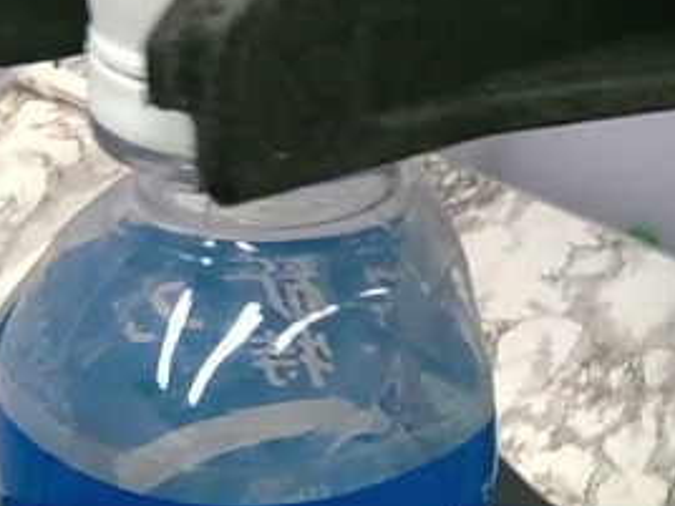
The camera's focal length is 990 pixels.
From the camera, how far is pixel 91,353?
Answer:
About 9.0 centimetres
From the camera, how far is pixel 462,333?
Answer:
About 10.1 centimetres
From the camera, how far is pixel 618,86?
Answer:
About 9.2 centimetres
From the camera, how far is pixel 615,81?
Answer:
About 9.2 centimetres
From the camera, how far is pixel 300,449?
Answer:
About 8.6 centimetres
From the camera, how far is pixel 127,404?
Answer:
About 8.7 centimetres
